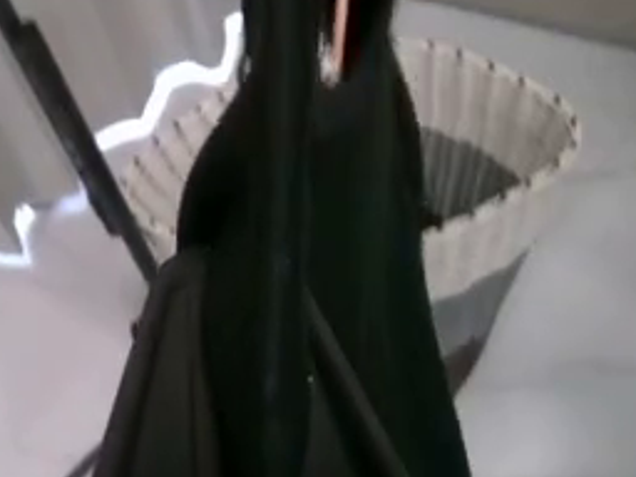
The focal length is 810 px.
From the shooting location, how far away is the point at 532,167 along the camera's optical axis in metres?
1.07

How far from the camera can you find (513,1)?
1.74 metres

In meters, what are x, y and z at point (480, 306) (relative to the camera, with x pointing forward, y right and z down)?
(1.092, 0.201, 0.090)

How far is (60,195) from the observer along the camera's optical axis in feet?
5.41

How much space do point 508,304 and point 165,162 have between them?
1.990 feet

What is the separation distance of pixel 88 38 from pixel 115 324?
23.58 inches

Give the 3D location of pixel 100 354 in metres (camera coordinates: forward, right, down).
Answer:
(1.379, -0.381, 0.204)

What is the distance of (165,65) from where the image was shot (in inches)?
71.30

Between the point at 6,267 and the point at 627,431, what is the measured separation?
3.617 ft

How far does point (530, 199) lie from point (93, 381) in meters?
0.79

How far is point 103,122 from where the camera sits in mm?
1735

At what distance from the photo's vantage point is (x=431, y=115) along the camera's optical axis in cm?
114.9

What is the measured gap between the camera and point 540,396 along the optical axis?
1254 mm

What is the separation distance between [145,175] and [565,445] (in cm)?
69.6

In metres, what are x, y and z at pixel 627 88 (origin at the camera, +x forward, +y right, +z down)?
(1.602, 0.537, -0.264)

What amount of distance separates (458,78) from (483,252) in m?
0.24

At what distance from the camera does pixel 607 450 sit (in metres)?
1.19

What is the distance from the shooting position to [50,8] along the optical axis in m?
1.50
